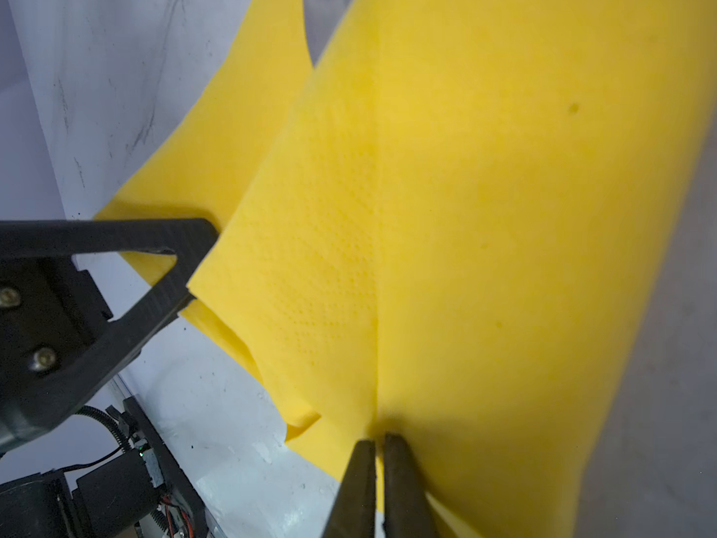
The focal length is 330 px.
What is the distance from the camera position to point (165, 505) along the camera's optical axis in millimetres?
347

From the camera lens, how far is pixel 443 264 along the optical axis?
70 millimetres

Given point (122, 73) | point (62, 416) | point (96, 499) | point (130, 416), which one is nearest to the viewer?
point (62, 416)

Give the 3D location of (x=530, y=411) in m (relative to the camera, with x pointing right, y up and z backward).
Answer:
(0.036, -0.028, -0.067)

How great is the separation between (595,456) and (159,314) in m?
0.13

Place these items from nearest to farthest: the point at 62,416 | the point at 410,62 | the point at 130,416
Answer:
the point at 410,62 → the point at 62,416 → the point at 130,416

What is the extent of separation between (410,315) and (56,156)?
511 mm

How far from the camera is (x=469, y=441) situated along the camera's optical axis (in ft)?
0.25

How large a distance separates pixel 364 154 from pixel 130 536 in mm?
910

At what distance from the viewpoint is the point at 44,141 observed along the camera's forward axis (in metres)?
0.47

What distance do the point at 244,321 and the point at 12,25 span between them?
22.11 inches

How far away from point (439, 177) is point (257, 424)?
15.4cm

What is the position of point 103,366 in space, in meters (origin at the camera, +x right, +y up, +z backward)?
(-0.083, -0.030, -0.114)

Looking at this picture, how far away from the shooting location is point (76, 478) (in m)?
0.33

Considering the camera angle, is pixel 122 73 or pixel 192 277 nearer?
pixel 192 277

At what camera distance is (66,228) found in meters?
0.11

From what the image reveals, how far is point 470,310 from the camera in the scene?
6.9 cm

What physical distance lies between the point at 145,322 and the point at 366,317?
3.17 inches

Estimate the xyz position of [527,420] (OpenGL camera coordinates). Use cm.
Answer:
(3.6, -3.0, -6.8)

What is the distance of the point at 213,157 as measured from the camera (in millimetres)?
127

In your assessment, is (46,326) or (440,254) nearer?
(440,254)

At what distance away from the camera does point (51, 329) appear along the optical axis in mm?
117

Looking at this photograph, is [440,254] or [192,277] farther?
[192,277]
